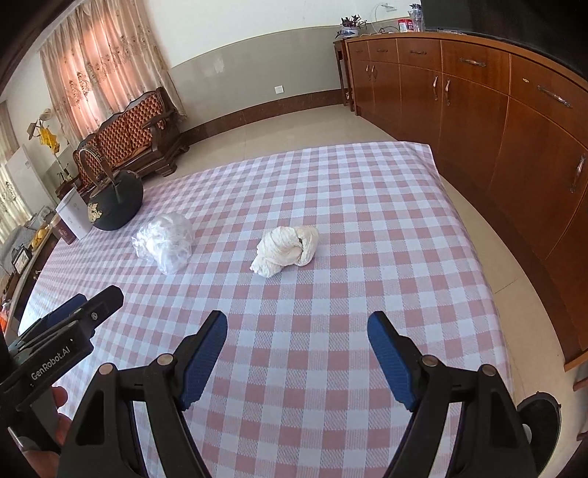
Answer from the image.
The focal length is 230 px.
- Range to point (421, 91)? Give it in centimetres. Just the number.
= 80.2
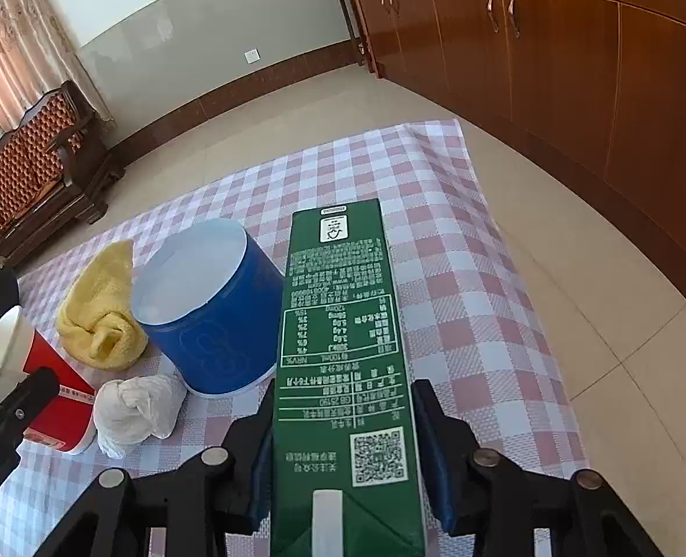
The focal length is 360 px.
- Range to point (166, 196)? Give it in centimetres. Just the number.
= 152.8
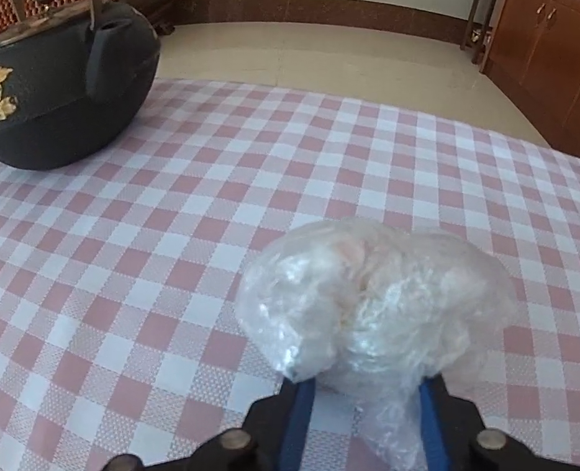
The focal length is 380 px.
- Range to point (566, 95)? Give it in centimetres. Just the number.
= 106.8
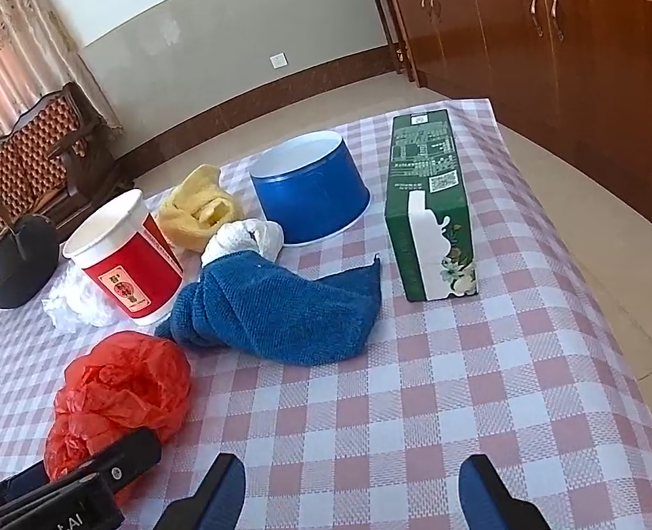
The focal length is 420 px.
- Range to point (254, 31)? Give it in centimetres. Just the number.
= 221.3
